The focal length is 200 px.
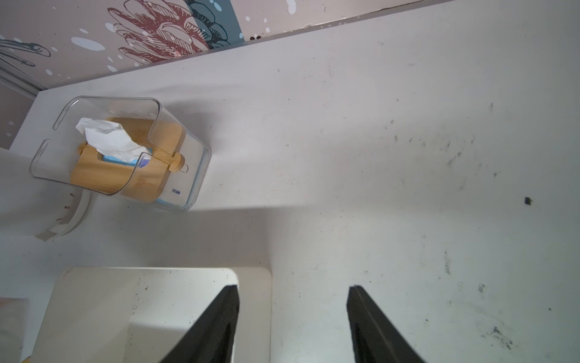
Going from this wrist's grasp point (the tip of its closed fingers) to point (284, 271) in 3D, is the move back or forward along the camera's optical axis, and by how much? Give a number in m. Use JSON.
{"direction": "forward", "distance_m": 0.159}

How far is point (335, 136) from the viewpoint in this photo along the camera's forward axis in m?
0.30

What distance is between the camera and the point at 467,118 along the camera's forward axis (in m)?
0.26

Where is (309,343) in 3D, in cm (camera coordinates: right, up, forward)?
(2.1, -16.8, 22.4)

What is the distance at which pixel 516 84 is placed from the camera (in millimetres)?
261

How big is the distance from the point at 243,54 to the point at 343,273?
40.0 cm

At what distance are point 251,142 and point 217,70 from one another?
18.1 cm

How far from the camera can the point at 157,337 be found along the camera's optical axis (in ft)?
0.86

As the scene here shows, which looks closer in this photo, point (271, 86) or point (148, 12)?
point (271, 86)

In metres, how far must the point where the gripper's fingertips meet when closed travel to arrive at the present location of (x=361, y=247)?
0.17

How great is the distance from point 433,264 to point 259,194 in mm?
223

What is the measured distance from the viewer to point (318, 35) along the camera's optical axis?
1.218 ft

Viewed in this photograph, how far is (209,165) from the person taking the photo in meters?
0.33

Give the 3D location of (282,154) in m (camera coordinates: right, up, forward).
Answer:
(-0.013, 0.035, 0.308)

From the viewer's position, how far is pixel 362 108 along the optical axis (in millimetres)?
302

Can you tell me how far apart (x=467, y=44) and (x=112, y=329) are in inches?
23.46

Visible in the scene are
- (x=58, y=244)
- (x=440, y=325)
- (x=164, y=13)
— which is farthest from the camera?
(x=164, y=13)

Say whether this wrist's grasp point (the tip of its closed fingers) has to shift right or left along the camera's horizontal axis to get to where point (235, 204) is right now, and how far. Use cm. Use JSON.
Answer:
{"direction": "left", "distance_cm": 8.2}

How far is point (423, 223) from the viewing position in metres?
0.24

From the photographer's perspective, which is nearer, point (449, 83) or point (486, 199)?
point (486, 199)

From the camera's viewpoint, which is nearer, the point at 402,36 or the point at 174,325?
the point at 174,325

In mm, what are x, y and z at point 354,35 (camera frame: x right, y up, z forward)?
(110, 231, 351)

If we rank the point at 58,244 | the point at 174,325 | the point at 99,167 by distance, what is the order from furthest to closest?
the point at 58,244, the point at 99,167, the point at 174,325

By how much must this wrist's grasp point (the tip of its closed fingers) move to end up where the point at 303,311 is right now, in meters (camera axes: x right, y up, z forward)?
(0.014, -0.092, 0.140)

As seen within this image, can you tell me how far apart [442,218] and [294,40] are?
36.1cm

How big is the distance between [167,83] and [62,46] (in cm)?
29.9

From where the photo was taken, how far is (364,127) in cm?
29.1
